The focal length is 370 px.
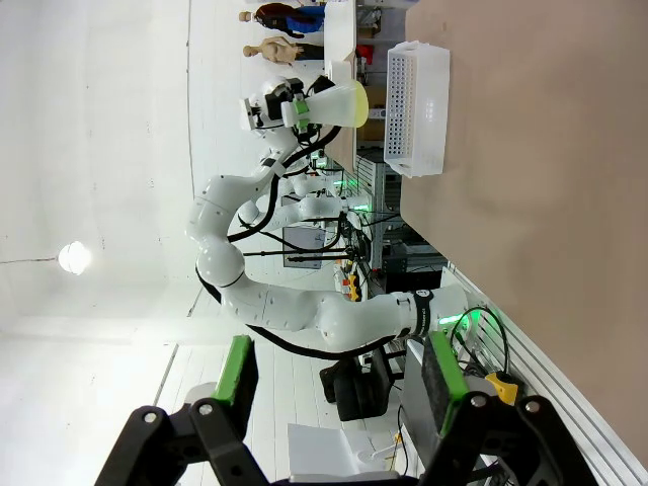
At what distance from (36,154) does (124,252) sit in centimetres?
219.0

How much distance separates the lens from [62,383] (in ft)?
9.60

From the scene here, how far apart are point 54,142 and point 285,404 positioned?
4955 mm

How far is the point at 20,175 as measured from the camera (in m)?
4.16

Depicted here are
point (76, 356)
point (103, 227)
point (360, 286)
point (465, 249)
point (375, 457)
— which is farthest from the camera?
point (103, 227)

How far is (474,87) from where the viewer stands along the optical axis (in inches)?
22.78

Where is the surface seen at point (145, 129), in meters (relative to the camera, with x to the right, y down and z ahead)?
(-2.528, -1.660, 4.473)

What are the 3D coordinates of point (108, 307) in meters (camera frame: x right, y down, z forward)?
(-3.078, 0.830, 4.483)

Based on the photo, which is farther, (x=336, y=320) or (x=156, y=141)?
(x=156, y=141)

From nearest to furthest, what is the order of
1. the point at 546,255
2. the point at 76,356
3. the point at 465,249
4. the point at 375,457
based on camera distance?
the point at 546,255, the point at 465,249, the point at 375,457, the point at 76,356

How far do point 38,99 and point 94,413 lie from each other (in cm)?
459.3

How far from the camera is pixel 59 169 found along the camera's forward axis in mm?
4430

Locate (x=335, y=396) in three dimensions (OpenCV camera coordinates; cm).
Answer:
(7.6, 130.8, 305.6)

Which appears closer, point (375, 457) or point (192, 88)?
point (375, 457)

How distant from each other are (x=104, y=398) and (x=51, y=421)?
0.63 m

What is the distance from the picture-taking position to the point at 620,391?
28.4 centimetres

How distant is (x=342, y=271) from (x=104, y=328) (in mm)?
3383

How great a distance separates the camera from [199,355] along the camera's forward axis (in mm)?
3668

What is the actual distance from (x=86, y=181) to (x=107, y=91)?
1.38 m

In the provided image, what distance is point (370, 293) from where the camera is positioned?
6.838 feet

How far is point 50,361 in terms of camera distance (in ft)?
10.49

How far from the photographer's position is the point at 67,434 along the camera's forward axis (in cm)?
232.5

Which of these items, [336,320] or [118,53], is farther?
[118,53]
